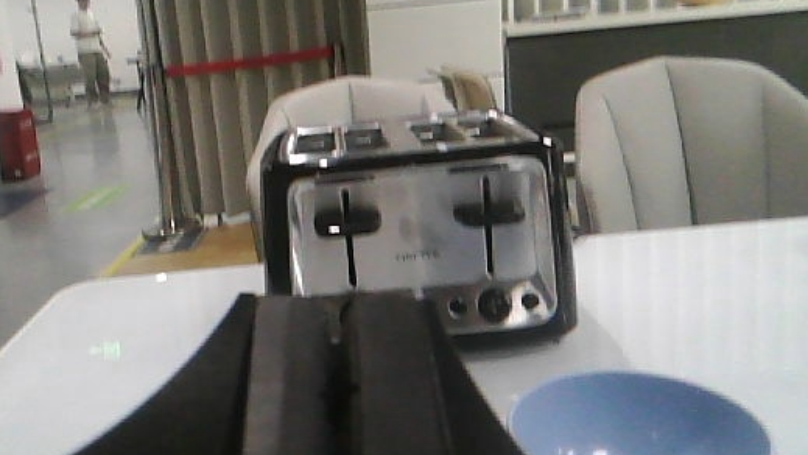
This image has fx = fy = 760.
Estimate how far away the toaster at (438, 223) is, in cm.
63.6
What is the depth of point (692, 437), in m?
0.453
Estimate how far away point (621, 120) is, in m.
1.449
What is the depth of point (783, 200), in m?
1.383
